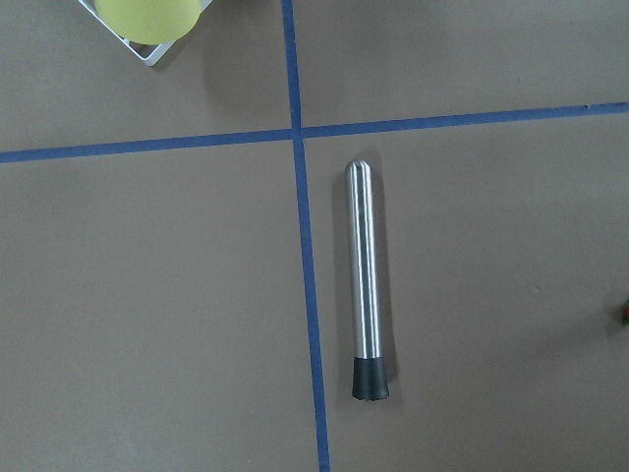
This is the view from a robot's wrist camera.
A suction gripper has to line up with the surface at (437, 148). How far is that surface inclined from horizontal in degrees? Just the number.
0

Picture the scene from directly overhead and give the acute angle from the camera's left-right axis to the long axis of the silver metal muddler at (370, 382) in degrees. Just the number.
89

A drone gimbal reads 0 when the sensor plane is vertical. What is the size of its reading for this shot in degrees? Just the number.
89

